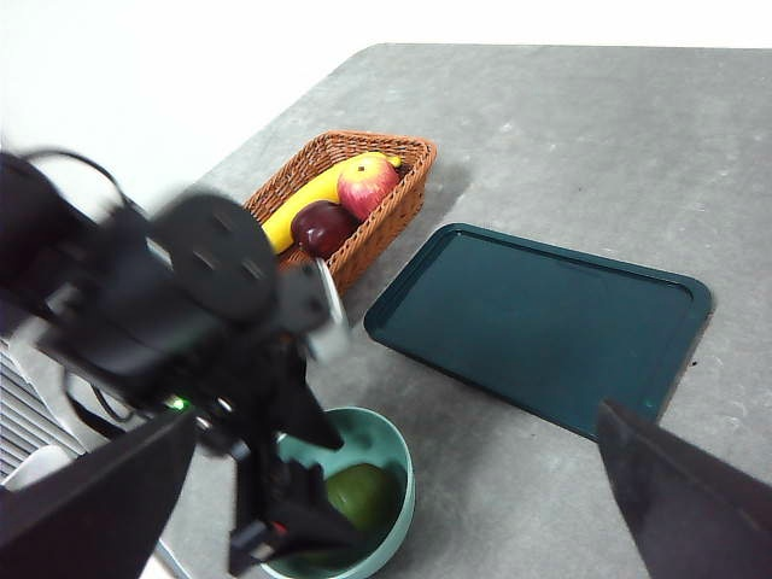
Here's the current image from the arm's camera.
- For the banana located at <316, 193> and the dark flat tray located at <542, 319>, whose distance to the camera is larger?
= banana
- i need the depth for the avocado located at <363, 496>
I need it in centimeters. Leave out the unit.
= 36.3
